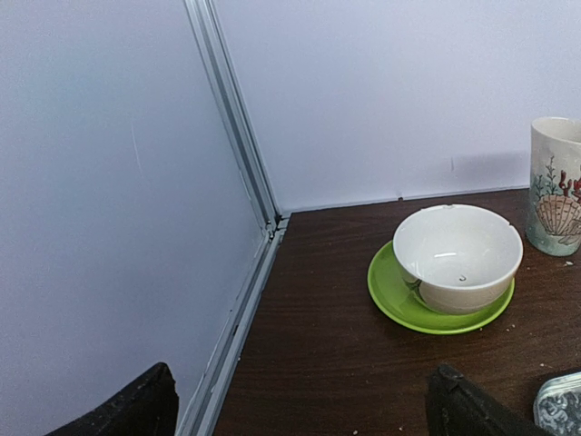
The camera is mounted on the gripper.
<question>How far from the camera would you say pixel (481, 232) is, in centimetres?</question>
<answer>26 cm</answer>
<question>How far off is pixel (548, 225) from whoever took this picture, in centimetres?</question>
<answer>25 cm</answer>
<question>Estimate the distance from the camera to pixel (186, 26). [centimetres]</question>
<answer>34 cm</answer>
<question>Distance of pixel (432, 162) from the lens, in centimetres?</question>
<answer>44 cm</answer>
<question>Do you think pixel (412, 401) or pixel (197, 312) is closer to the camera?</question>
<answer>pixel (412, 401)</answer>
<question>Give me the range from the camera to pixel (459, 268). [centimetres]</question>
<answer>28 cm</answer>
<question>What distance is there between pixel (432, 162) and pixel (481, 232), in centimetres?</question>
<answer>20 cm</answer>
